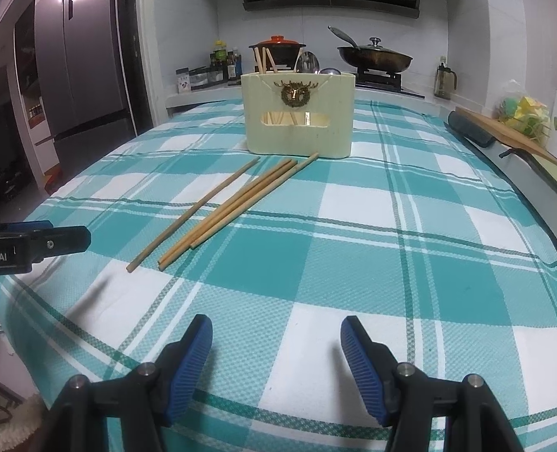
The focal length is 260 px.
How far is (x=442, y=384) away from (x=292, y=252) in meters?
0.15

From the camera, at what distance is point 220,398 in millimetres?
106

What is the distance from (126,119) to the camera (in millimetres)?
905

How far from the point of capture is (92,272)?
186 millimetres

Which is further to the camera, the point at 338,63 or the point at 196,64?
the point at 338,63

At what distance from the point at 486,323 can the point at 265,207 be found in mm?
226

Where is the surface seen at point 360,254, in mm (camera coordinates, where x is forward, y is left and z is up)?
(196, -66, -22)

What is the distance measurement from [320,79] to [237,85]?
2.384ft

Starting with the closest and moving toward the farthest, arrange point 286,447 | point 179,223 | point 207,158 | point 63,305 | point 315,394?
point 286,447
point 315,394
point 63,305
point 179,223
point 207,158

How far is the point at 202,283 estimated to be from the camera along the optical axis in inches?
6.93

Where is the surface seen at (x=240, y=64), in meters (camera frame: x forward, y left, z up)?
(1.202, 0.204, 0.910)

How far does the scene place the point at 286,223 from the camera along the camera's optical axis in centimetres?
23.1

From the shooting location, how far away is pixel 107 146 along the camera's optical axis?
1.02 meters

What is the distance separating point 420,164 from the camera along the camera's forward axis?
13.74 inches

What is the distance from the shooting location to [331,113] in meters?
0.32

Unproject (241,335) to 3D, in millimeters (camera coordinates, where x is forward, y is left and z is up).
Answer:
(140, 22, -65)

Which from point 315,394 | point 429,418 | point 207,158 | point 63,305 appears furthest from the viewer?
point 207,158

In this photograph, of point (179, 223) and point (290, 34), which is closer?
point (179, 223)

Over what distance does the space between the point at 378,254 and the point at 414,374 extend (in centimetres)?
13.6

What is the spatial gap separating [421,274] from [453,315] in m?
0.04

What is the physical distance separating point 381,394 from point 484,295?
0.520ft

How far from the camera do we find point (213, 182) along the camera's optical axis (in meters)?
0.31
